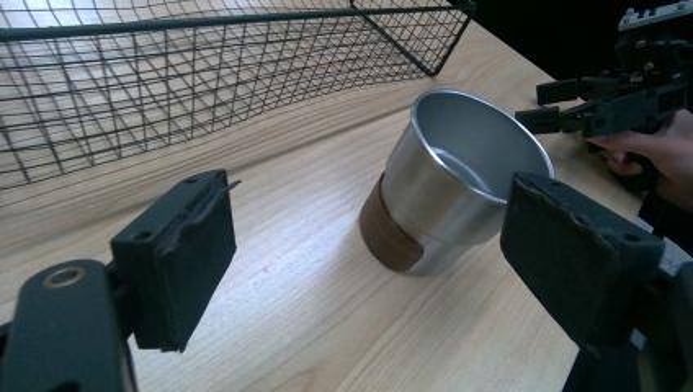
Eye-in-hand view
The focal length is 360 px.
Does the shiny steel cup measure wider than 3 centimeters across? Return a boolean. true
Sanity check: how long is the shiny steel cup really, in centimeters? 10.8 centimeters
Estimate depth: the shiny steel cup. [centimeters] 16.4 centimeters
